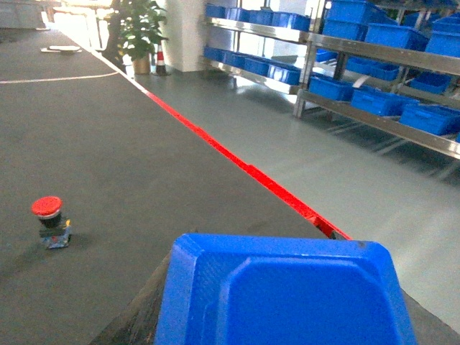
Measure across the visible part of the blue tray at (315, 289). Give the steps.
True size: about 5.5 cm
Opposite edges: (164, 289), (400, 289)
Size in the image = 400 - 164 = 236 px
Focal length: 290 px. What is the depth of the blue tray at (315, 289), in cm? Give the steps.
Depth = focal length * true size / size in the image = 290 * 5.5 / 236 = 6.8 cm
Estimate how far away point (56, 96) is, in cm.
104.4
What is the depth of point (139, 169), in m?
0.68
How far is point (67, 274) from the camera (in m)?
0.41
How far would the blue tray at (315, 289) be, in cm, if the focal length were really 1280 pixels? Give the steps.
Depth = focal length * true size / size in the image = 1280 * 5.5 / 236 = 29.8 cm
